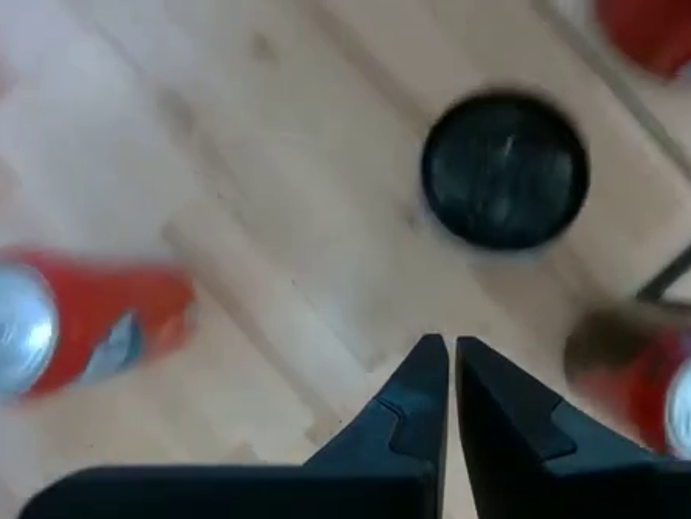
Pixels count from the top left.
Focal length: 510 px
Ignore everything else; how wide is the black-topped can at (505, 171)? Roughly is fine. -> roughly 0.05 meters
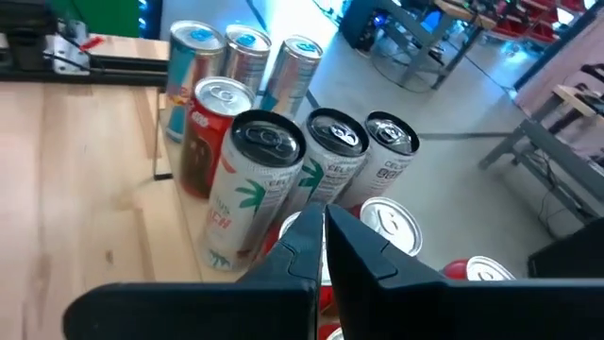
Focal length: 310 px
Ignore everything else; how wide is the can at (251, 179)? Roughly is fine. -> roughly 0.05 meters
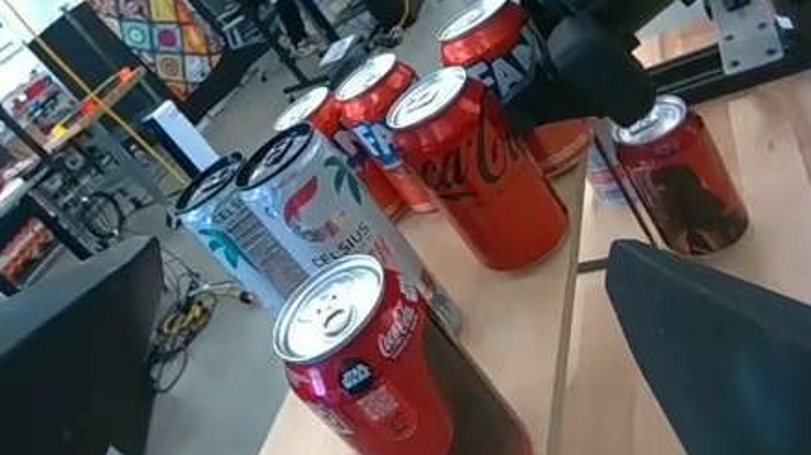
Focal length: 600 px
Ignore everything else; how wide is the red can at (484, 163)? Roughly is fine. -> roughly 0.06 meters
